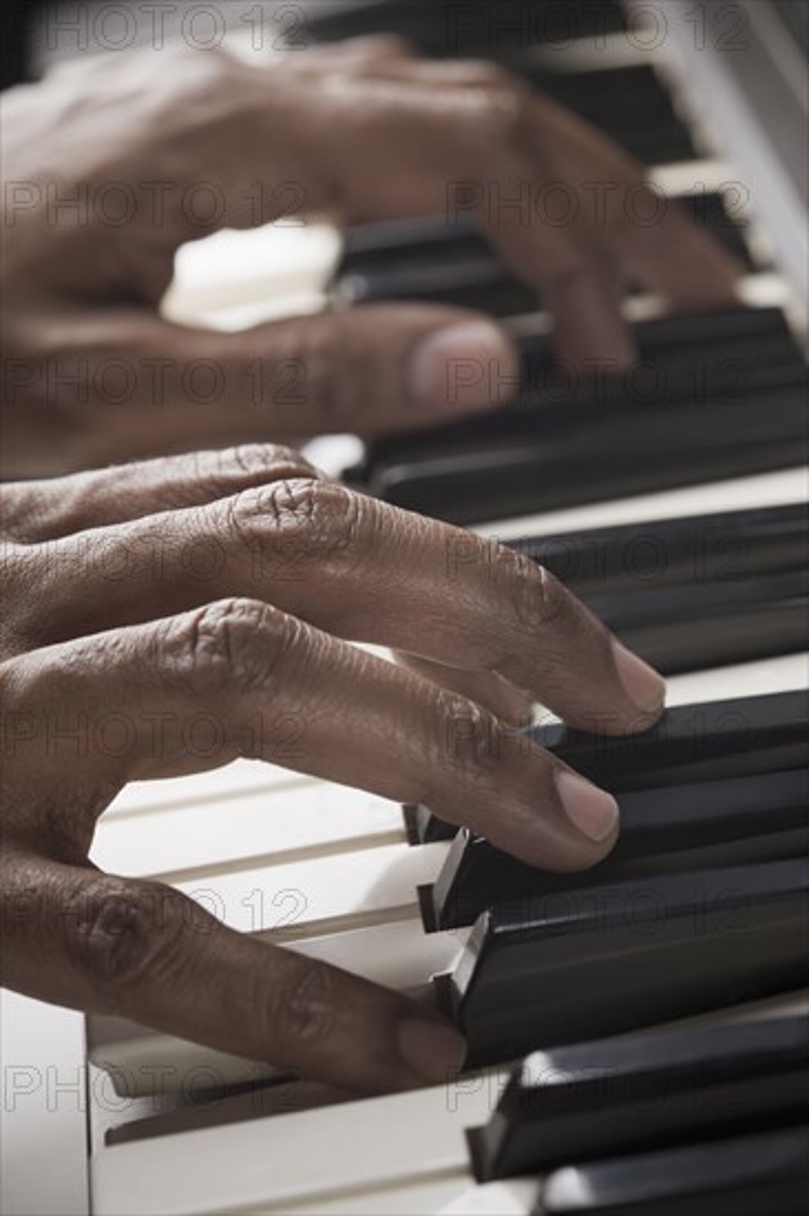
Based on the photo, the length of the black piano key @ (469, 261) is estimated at 7.9 cm.
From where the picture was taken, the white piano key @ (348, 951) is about 35.0 cm away.
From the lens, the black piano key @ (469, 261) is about 51.0 cm away.
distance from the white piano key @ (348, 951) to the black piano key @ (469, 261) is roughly 19.8 cm
